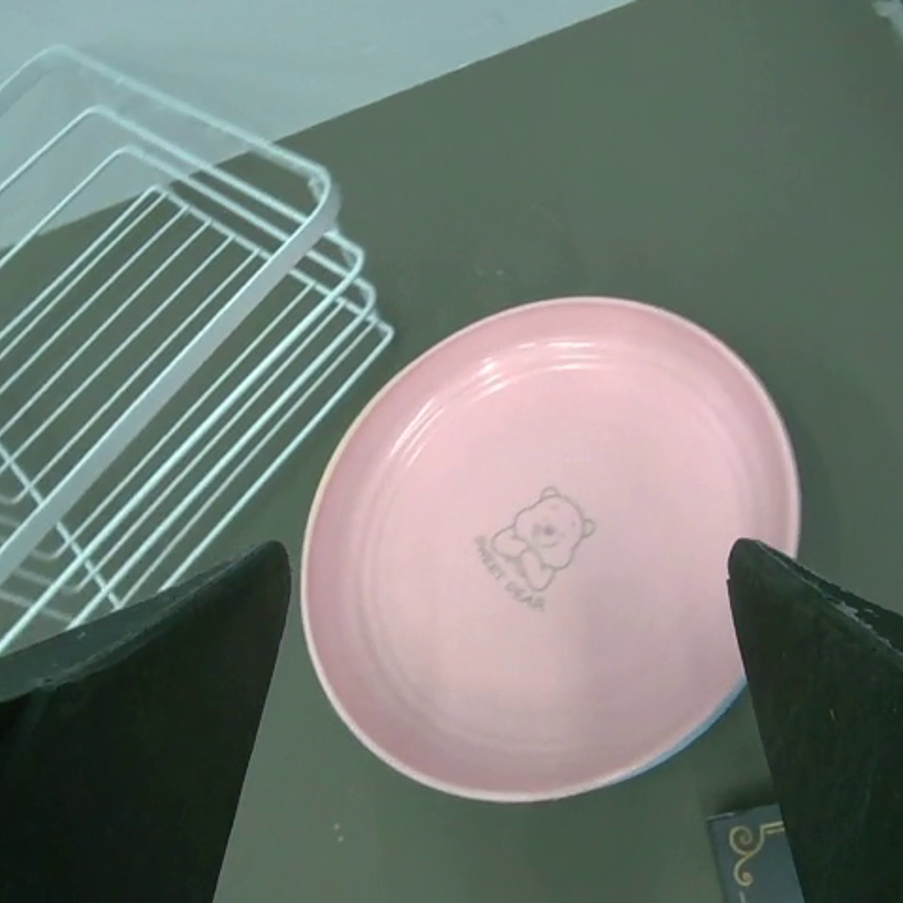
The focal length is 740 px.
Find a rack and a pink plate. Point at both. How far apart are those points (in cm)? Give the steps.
Rack: pixel (153, 315), depth ~ 47.8 cm
Pink plate: pixel (529, 516), depth ~ 31.9 cm
Gap in the image plane ~ 27.2 cm
Depth gap = 47.8 - 31.9 = 15.9 cm
Distance = sqrt(gap in the image plane**2 + depth gap**2) = sqrt(27.2**2 + 15.9**2) = 31.5 cm
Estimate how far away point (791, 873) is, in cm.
23.3
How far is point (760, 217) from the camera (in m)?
0.374
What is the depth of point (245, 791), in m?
0.320
